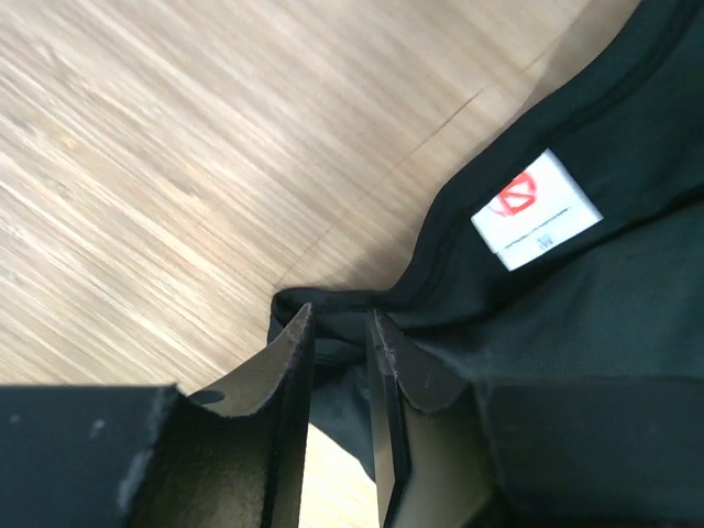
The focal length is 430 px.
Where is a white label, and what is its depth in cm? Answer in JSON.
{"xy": [536, 209], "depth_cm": 13.3}
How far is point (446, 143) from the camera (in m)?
0.14
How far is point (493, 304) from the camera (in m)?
0.15
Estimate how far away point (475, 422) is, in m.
0.04
